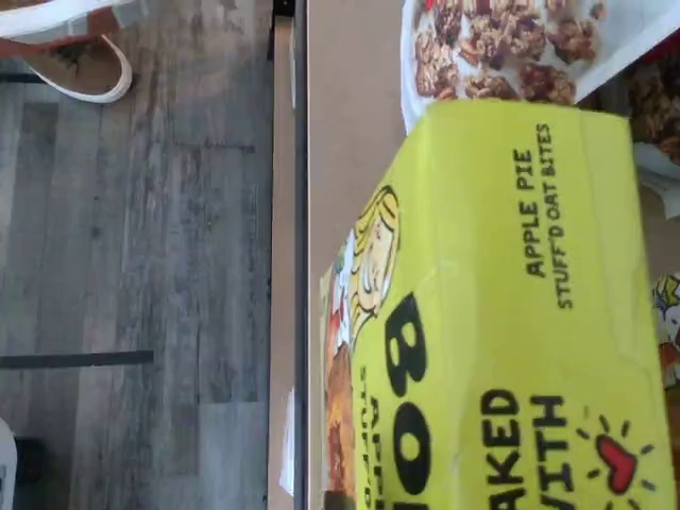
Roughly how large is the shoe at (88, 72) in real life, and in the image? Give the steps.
Actual size ~ 13.3 cm
Opposite edges: (46, 83), (129, 63)
Apparent size = sqrt((129 - 46)**2 + (83 - 63)**2) = 85 px
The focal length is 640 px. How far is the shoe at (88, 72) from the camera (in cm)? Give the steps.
Distance = focal length * actual size / apparent size = 640 * 13.3 / 85 = 100.1 cm
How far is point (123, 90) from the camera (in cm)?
103.8
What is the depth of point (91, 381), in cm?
94.0
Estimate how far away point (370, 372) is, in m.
0.17
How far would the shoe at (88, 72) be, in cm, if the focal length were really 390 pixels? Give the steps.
Distance = focal length * actual size / apparent size = 390 * 13.3 / 85 = 61.0 cm
